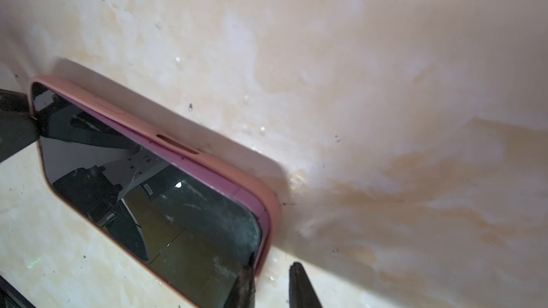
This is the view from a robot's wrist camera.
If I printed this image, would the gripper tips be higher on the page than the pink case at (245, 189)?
No.

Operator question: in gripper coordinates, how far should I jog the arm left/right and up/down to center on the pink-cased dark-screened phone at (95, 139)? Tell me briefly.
Move 3.3 in to the left and 1.3 in up.

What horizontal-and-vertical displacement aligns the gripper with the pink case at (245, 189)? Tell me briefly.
Just 0.3 in to the left and 1.1 in up.

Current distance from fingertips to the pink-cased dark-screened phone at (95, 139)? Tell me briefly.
The gap is 4.0 in.

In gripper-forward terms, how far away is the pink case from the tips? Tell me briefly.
0.6 in forward.

